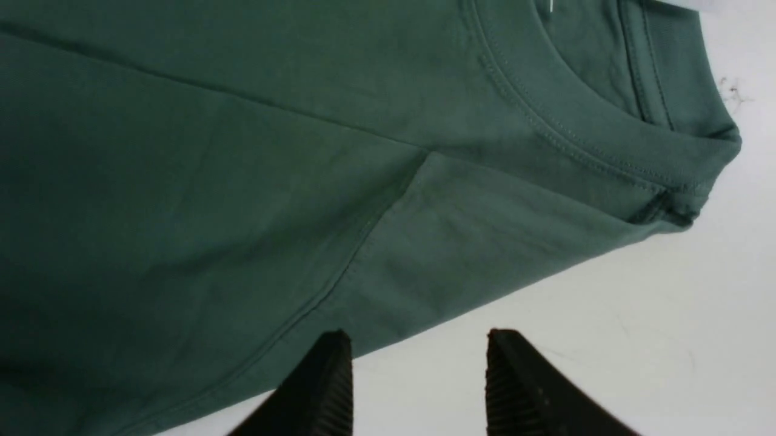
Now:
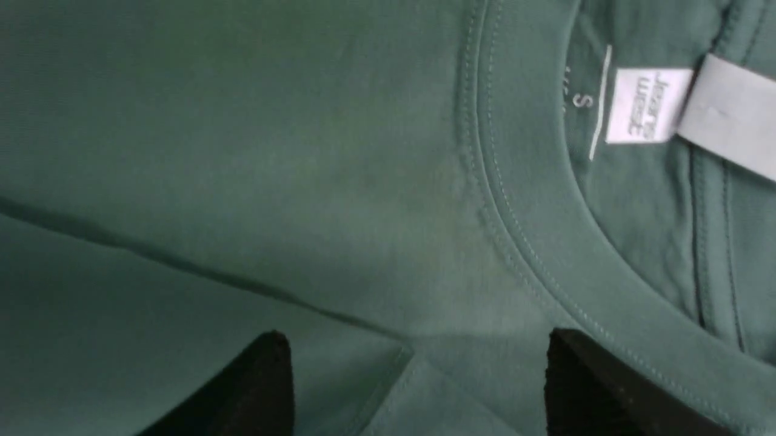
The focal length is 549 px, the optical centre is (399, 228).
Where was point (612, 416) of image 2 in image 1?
on the gripper
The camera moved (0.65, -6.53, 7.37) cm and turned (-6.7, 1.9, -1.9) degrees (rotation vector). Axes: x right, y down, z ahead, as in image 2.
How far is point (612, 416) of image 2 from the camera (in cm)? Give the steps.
Same point in image 1: it moves with the camera, so can't triangulate
Estimated depth: about 8.6 cm
